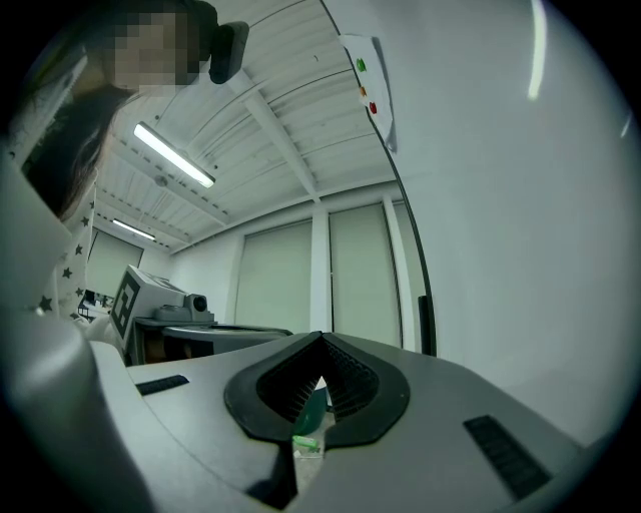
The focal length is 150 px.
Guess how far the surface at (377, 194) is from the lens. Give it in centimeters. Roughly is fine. Around 204 cm
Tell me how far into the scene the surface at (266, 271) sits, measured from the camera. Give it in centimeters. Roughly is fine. Around 244 cm
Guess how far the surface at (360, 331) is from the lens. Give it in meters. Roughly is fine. Around 1.69 m
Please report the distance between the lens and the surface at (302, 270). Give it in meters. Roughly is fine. Around 2.21 m
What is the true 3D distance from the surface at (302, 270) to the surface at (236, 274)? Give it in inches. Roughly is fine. Around 54 in
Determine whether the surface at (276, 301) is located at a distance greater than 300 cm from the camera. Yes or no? No
